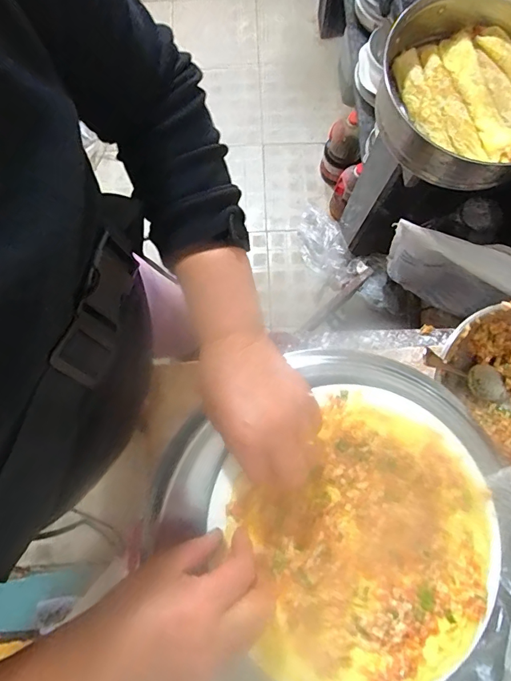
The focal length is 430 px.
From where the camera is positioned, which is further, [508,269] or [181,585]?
[508,269]

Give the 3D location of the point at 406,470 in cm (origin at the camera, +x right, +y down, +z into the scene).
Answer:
(12.9, 10.7, 38.4)

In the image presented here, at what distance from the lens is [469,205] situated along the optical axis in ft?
2.74

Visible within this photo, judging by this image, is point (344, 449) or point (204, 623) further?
point (344, 449)

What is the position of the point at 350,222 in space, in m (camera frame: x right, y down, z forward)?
(0.278, -0.351, 1.228)

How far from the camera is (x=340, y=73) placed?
50.73 inches

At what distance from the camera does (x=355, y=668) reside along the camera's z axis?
36.7cm

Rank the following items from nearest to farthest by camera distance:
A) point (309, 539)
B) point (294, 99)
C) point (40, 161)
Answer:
point (40, 161)
point (309, 539)
point (294, 99)

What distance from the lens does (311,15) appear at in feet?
4.28

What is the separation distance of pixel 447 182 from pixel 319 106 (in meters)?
0.96

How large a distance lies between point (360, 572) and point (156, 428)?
245 mm

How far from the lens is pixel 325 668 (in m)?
0.37

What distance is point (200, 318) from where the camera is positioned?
327mm

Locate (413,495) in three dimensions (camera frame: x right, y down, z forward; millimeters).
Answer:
(134, 128, 383)

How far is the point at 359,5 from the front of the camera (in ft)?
3.14

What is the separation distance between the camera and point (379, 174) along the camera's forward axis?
1015mm

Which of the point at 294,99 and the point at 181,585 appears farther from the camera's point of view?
the point at 294,99

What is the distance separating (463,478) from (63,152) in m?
0.38

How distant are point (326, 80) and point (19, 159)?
4.642ft

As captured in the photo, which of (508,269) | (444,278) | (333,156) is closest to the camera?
(508,269)

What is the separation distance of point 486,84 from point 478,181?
149mm

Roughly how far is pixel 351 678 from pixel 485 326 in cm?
33.7

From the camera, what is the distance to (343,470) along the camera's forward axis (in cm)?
38.9
